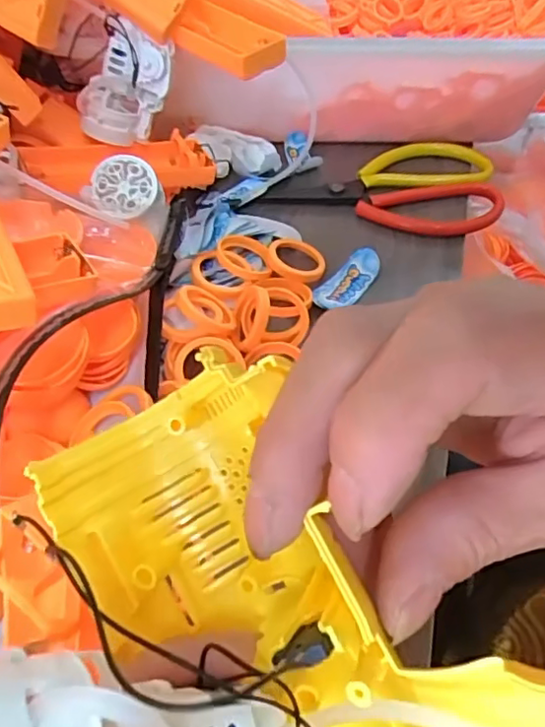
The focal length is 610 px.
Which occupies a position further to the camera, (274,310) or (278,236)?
(278,236)

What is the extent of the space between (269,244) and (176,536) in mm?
232

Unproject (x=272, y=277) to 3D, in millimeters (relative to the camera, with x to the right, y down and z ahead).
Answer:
(0, -49, 340)

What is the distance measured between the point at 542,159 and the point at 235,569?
679mm

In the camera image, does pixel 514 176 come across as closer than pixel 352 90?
No

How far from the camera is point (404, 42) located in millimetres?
336

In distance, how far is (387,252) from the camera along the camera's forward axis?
366mm

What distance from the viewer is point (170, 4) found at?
0.996 ft

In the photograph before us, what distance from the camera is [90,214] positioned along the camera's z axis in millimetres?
299

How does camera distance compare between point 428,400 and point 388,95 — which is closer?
point 428,400

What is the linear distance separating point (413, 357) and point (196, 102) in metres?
0.350

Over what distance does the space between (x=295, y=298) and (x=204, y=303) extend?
0.159ft

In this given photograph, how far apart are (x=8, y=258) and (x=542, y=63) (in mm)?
325

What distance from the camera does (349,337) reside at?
11.3 cm

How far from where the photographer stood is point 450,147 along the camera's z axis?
1.333 feet

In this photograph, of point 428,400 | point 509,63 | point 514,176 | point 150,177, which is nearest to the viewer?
point 428,400

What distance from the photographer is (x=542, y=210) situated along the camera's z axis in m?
0.648

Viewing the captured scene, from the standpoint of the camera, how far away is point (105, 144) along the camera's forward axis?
0.348 meters

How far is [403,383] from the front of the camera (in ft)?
0.326

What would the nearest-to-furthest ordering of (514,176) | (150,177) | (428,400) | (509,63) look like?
(428,400) < (150,177) < (509,63) < (514,176)

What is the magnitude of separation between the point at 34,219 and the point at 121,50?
10.8 centimetres

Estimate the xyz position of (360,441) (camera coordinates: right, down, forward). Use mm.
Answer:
(15, 13, 102)

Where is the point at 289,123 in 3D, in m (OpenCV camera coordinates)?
(0.012, -0.169, 0.414)
